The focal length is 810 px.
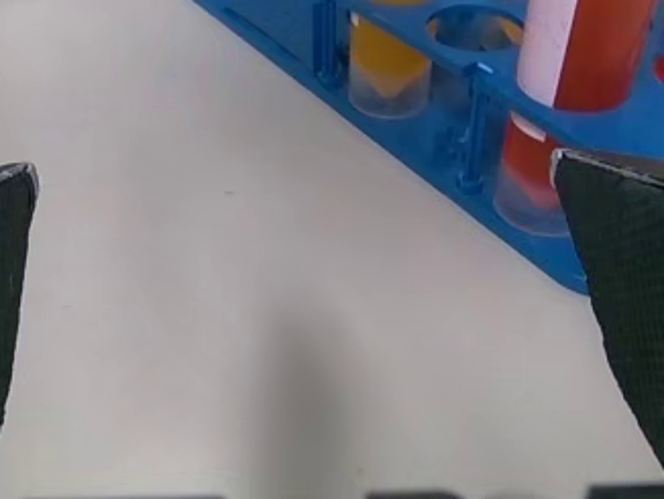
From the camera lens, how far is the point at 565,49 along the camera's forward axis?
0.19 meters

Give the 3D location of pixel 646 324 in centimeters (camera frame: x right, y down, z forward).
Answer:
(3.1, 0.7, 8.6)

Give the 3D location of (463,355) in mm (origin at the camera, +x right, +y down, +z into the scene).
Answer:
(30, 24, 196)

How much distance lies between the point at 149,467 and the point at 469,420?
6.9 centimetres

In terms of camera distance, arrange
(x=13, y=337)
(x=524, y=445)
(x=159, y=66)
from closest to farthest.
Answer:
1. (x=13, y=337)
2. (x=524, y=445)
3. (x=159, y=66)

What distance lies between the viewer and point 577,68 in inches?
7.69

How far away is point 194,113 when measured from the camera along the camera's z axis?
267mm

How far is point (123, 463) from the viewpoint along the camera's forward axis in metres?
0.17

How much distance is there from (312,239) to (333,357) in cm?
4.1

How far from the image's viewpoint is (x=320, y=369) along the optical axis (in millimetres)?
190

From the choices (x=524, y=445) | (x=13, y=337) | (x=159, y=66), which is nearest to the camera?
(x=13, y=337)

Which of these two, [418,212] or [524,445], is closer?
[524,445]

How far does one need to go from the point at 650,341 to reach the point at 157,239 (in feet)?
0.51

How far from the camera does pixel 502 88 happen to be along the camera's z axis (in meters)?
0.21

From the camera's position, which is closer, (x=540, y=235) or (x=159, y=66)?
(x=540, y=235)

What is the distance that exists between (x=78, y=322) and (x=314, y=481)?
0.233 ft

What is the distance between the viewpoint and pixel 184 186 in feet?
0.78

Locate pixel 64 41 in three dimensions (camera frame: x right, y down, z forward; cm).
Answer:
(-10.5, -8.2, 30.2)

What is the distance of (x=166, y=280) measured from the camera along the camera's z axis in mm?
208

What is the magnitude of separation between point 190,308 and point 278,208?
0.147 feet

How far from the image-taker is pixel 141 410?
0.18 meters

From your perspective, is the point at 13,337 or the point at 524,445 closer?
the point at 13,337

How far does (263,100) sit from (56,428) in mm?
141
